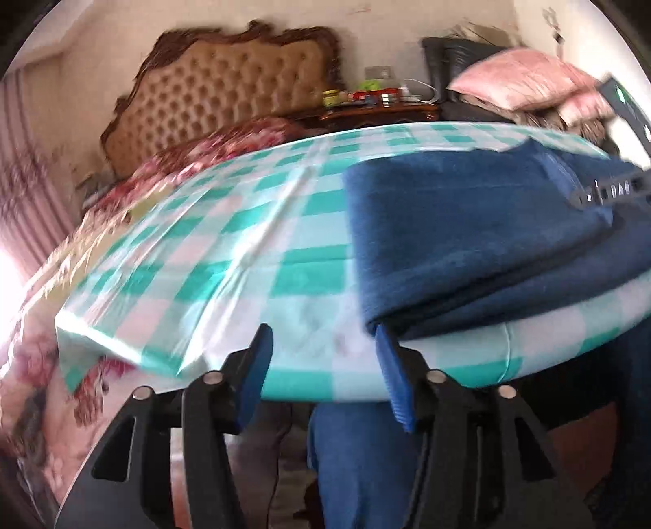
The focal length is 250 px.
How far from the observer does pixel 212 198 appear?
42.8cm

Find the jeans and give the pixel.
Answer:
(467, 244)

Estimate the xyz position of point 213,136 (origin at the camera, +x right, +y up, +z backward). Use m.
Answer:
(-0.679, 0.810, -1.284)

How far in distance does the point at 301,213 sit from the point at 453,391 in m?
0.261

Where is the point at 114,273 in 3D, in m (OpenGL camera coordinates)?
(-0.354, -0.008, -0.315)

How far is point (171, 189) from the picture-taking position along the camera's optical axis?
0.695 metres

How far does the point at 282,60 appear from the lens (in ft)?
3.648

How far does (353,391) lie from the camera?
13.5cm

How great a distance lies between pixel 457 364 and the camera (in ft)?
0.405

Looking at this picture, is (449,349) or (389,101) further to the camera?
(389,101)

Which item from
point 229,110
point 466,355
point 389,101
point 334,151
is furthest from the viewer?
point 229,110

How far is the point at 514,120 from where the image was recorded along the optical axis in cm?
57.3

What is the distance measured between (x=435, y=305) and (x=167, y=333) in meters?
0.221

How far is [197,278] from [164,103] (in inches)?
75.82

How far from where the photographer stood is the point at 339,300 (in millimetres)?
185

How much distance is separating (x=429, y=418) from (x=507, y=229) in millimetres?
170

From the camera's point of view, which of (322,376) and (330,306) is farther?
(330,306)

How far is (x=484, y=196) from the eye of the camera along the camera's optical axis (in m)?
0.198
